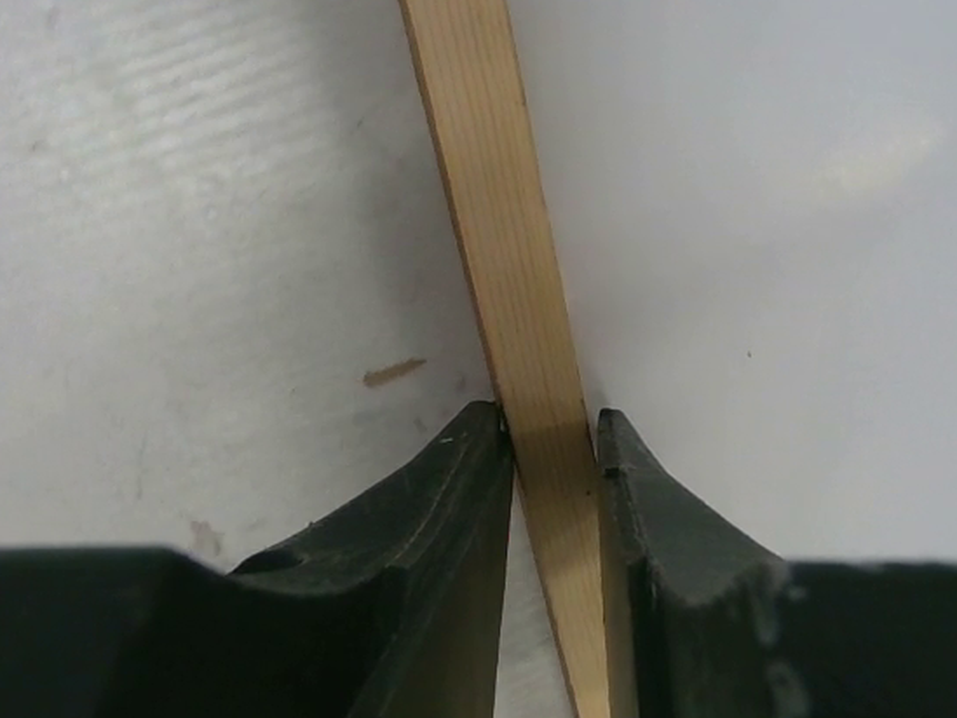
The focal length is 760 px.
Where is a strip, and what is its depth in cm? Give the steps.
Pixel: (541, 352)
Opposite edges: (480, 328), (565, 309)
Size in pixels = √((565 - 480)² + (328 - 309)²) = 87 px
Actual size ≈ 1.5 cm
Depth = focal length × actual size / size in pixels = 760 × 1.5 / 87 = 13.1 cm
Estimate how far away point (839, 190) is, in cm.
16.0
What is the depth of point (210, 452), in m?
0.14
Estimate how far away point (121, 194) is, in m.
0.13
